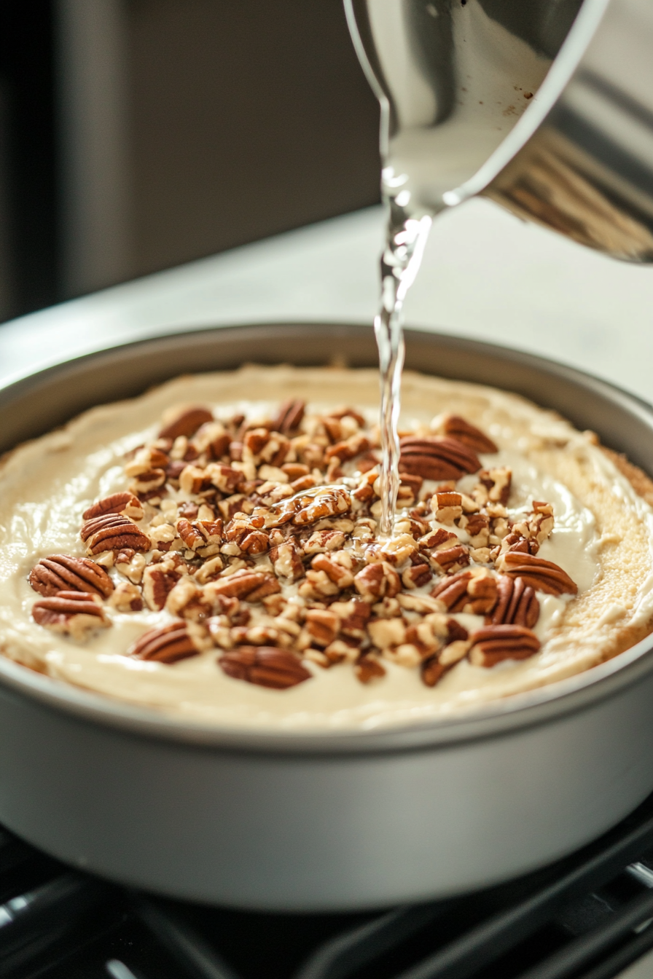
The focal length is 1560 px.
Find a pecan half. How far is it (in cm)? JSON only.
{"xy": [264, 666], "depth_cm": 51.6}
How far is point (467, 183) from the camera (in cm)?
54.7
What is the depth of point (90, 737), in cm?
45.5
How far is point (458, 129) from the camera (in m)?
0.54
